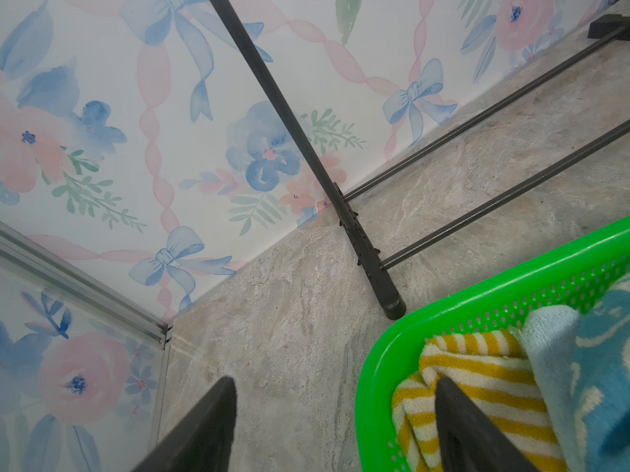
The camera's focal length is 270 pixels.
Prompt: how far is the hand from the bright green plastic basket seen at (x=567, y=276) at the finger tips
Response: 19.7cm

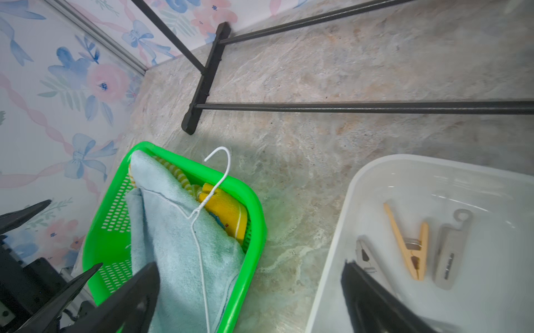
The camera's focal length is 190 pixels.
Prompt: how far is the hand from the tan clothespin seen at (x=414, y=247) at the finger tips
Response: 21.2cm

